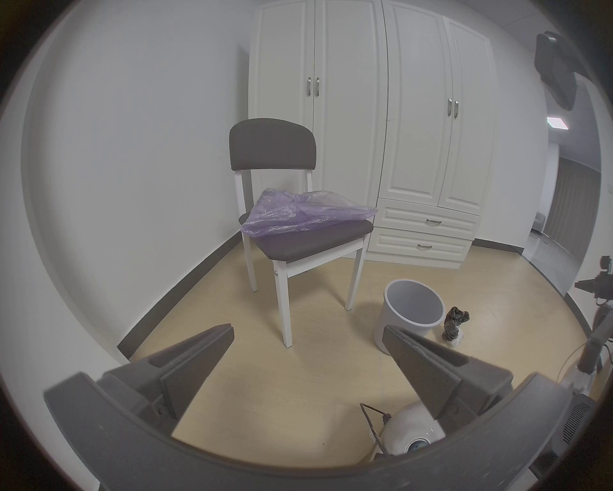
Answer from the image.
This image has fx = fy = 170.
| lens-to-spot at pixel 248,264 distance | 0.77 m |
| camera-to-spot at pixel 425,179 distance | 0.79 m |
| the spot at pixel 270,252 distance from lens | 0.37 m |
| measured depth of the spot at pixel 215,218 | 1.02 m |
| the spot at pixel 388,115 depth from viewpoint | 0.68 m |
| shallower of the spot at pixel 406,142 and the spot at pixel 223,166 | The spot at pixel 406,142 |
